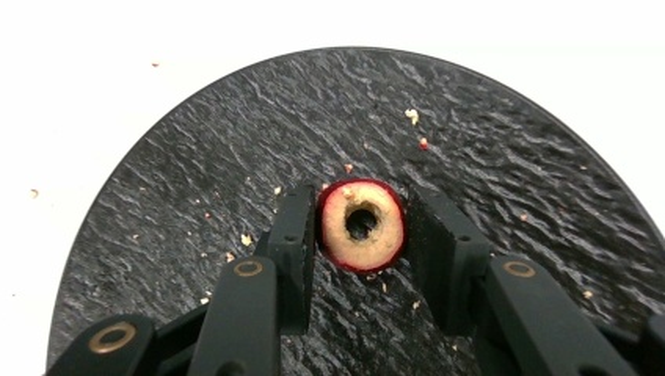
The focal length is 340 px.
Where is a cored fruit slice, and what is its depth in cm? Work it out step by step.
Position in the image: (366, 206)
Edges: (361, 179), (361, 271)
Size in pixels = 271 − 179 = 92 px
Physical size ≈ 2.3 cm
Distance = focal length × physical size / size in pixels = 340 × 2.3 / 92 = 8.5 cm
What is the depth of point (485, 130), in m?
0.111
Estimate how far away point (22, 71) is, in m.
0.194
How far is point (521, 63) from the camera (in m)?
0.130
